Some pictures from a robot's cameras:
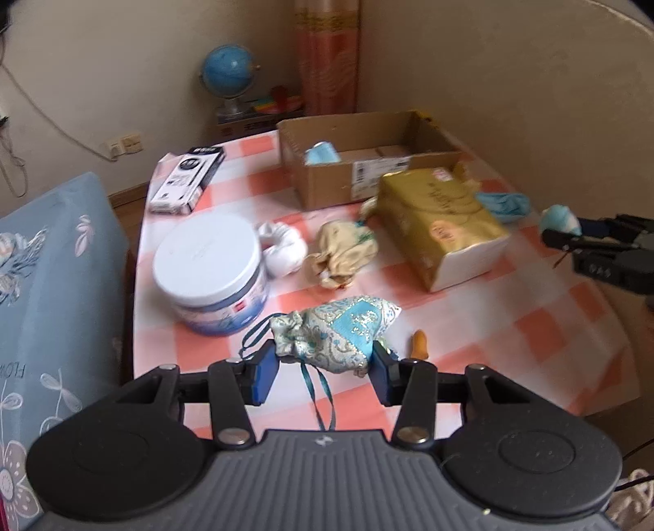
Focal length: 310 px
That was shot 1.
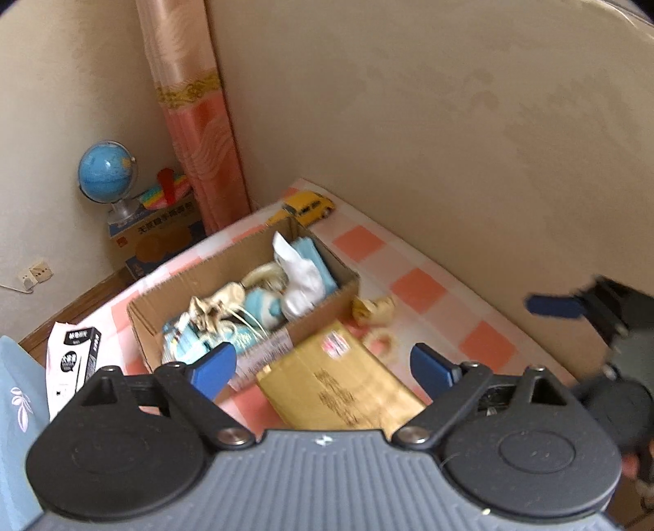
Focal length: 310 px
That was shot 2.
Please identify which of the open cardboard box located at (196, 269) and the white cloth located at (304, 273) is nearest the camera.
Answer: the white cloth
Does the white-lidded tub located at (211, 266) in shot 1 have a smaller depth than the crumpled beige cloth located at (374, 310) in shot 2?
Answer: yep
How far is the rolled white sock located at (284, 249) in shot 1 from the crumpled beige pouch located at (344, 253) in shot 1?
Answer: 57 mm
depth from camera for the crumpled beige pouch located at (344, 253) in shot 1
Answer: 295 mm
